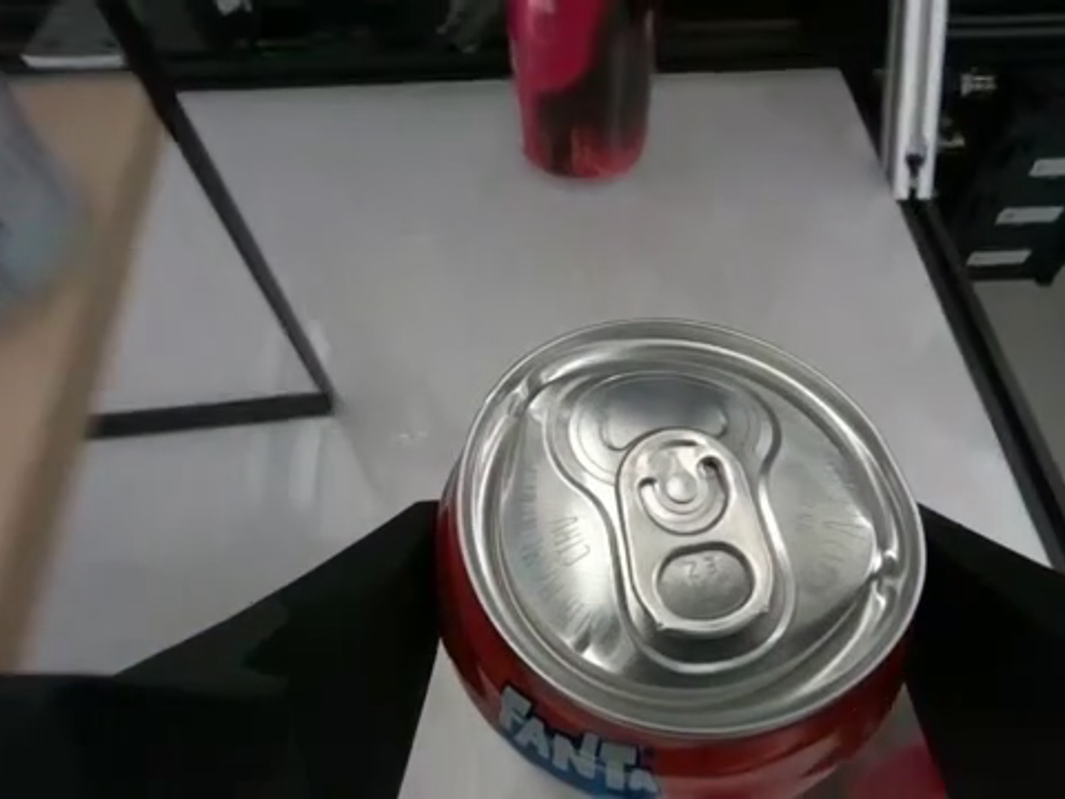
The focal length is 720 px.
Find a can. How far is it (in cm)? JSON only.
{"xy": [580, 41], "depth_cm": 29.3}
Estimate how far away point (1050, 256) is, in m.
0.538
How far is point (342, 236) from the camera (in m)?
0.339
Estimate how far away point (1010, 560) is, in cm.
8.3
